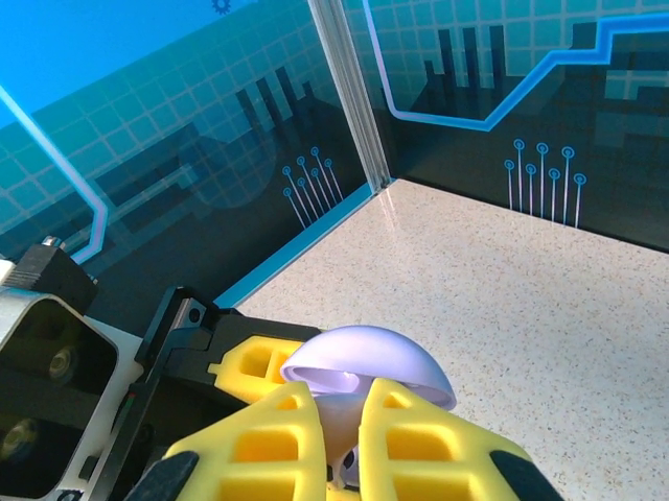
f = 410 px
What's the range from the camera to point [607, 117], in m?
Approximately 0.499 metres
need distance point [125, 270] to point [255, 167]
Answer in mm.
Approximately 288 millimetres
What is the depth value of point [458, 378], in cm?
Approximately 50.5 centimetres
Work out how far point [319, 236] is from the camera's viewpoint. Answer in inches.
Approximately 33.2 inches
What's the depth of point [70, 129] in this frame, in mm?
Approximately 570 millimetres
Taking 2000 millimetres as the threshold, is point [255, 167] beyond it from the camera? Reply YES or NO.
NO
